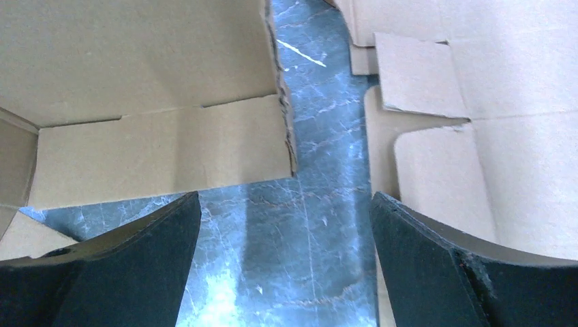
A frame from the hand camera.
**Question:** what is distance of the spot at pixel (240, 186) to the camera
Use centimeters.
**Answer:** 19.7 cm

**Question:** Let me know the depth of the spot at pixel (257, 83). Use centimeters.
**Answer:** 18.9 cm

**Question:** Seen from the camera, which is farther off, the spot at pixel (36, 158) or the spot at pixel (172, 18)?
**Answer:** the spot at pixel (36, 158)

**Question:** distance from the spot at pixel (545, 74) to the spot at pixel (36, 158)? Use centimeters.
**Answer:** 34.5 cm

